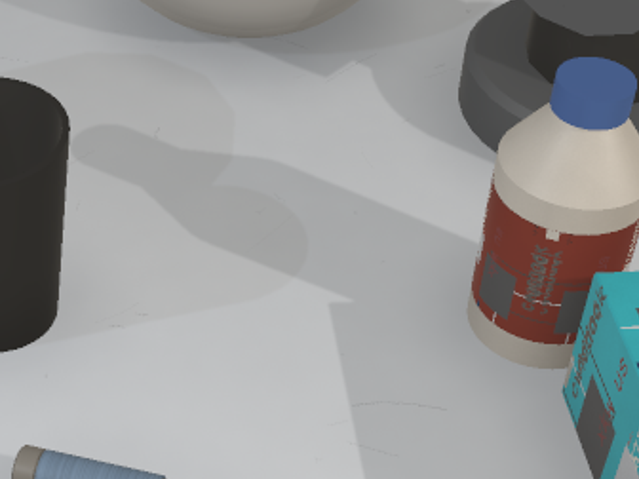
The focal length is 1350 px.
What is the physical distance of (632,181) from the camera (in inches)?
20.91

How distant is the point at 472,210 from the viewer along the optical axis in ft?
2.169

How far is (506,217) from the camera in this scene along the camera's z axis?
0.548 meters

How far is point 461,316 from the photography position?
605 millimetres

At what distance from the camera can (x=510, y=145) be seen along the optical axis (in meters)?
0.545

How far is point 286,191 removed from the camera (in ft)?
2.177
